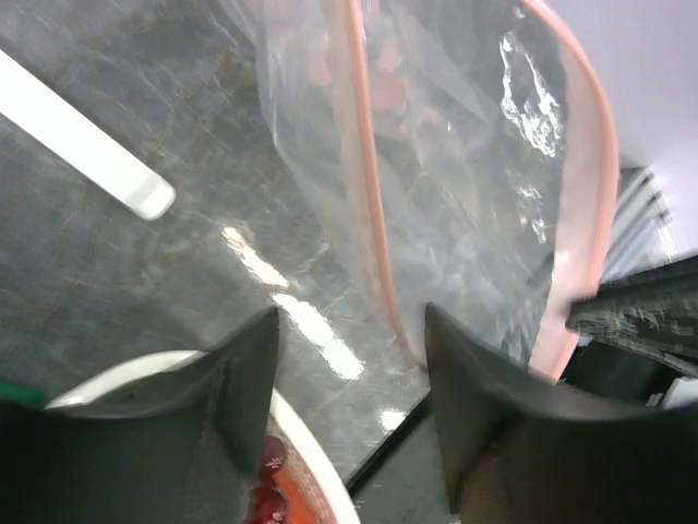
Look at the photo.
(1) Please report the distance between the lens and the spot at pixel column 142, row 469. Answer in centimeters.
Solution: About 5.5 cm
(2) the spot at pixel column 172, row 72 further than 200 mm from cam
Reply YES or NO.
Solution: YES
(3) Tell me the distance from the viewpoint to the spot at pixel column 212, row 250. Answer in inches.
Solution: About 12.7 in
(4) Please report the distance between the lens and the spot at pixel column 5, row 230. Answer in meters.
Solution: About 0.267 m
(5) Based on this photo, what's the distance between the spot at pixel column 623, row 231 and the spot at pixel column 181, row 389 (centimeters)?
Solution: About 60.6 cm
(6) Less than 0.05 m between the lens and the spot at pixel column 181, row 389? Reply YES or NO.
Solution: NO
